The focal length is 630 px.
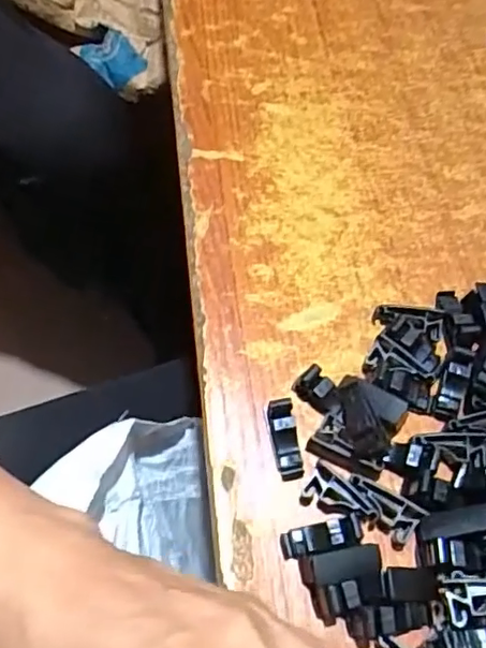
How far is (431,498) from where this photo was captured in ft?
0.775

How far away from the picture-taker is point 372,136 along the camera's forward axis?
332 mm

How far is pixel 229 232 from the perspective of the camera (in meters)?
0.301

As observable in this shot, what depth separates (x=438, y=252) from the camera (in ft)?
0.983

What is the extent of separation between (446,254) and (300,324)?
0.082 meters

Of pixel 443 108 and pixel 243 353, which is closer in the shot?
pixel 243 353

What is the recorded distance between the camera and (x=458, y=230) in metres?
0.306

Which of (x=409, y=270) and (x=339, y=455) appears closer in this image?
(x=339, y=455)

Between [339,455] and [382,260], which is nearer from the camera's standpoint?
[339,455]

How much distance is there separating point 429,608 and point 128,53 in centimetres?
49.4

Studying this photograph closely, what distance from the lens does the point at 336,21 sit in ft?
1.223

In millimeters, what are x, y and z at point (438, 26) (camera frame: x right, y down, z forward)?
(118, -180, 377)

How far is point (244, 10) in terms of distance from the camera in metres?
0.369

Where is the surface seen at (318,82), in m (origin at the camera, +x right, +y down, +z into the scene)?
(0.042, -0.135, 0.348)

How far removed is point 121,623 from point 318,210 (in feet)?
0.671

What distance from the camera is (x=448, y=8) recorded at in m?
0.385

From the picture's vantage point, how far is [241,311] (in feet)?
0.923

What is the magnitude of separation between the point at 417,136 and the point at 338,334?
128 millimetres

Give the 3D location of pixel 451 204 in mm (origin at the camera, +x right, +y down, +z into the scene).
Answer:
(105, -60, 315)

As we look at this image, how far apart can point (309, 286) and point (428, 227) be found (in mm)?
70

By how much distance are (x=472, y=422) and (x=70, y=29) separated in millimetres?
513

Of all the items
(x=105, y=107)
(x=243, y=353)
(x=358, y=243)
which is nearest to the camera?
(x=243, y=353)

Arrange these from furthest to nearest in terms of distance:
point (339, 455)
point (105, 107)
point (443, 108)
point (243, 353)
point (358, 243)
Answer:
point (105, 107), point (443, 108), point (358, 243), point (243, 353), point (339, 455)
